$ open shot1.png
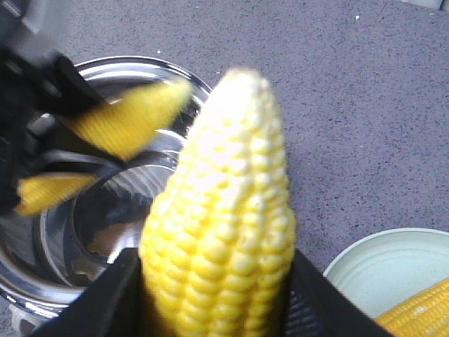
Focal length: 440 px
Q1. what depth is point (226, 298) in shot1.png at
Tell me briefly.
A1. 3.8 inches.

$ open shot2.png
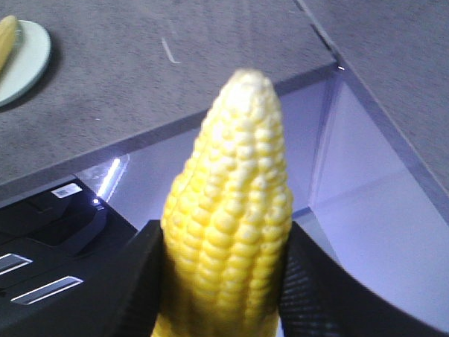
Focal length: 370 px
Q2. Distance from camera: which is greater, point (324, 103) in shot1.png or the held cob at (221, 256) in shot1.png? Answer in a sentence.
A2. It would be point (324, 103) in shot1.png.

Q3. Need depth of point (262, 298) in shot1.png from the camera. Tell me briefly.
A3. About 3.9 inches.

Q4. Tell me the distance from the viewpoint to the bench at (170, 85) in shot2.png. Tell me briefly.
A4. Maybe 23.0 inches.

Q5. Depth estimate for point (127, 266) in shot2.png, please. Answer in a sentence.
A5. The camera is 3.4 inches from point (127, 266) in shot2.png.

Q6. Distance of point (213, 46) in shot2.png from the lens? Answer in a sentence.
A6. The depth is 23.9 inches.

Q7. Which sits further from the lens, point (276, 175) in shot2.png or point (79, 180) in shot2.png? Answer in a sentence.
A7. The farther one is point (79, 180) in shot2.png.

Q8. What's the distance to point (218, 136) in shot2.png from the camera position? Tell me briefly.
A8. 3.7 inches.

